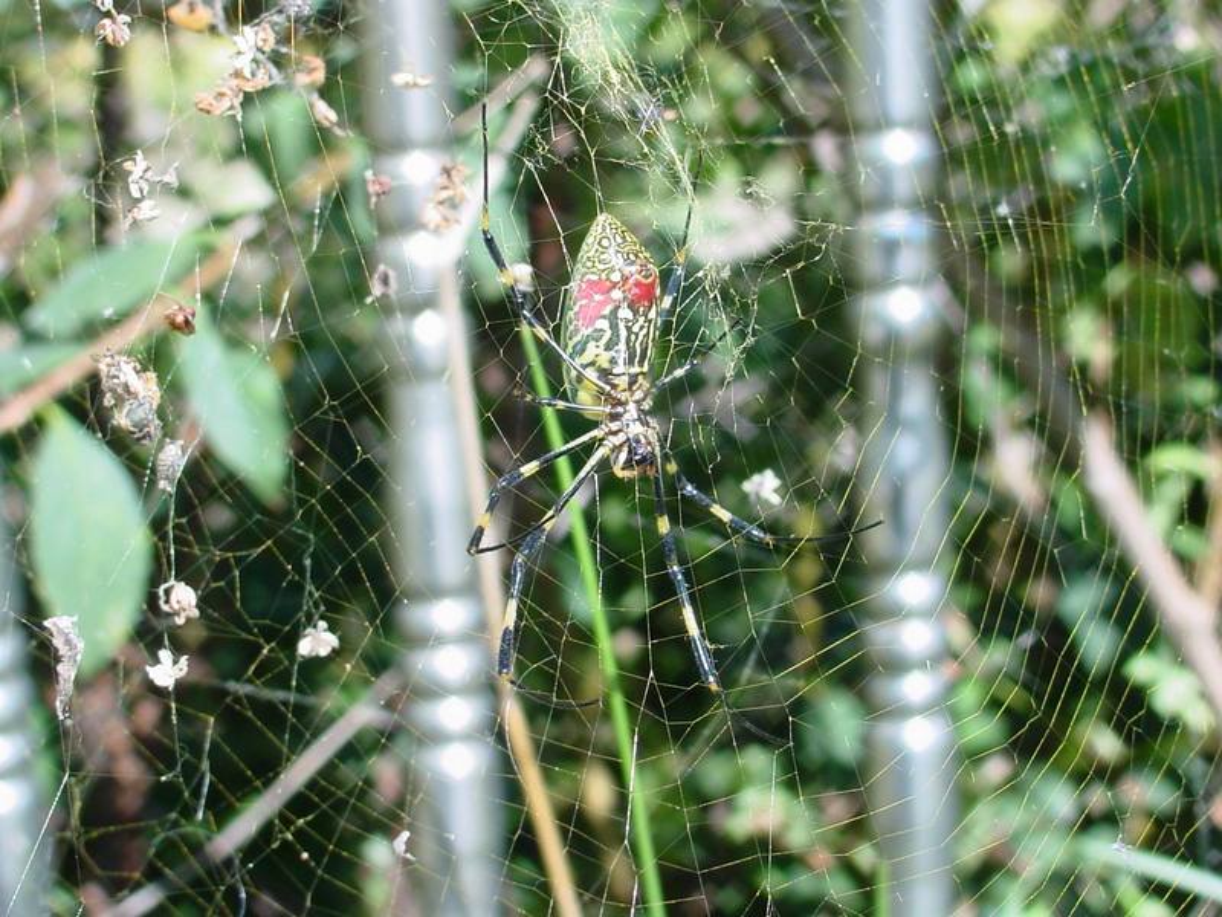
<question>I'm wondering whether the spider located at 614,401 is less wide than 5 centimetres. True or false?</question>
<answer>true</answer>
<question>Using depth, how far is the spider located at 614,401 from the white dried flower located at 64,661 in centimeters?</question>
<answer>5.8 centimetres</answer>
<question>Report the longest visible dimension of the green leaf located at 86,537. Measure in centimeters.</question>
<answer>2.4 centimetres</answer>
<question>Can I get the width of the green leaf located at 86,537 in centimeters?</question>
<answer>1.1 centimetres</answer>
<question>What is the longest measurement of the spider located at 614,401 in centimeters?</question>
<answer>5.9 centimetres</answer>
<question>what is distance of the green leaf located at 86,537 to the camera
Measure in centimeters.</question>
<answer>16.7 centimetres</answer>
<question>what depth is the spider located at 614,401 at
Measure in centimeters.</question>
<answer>17.7 centimetres</answer>
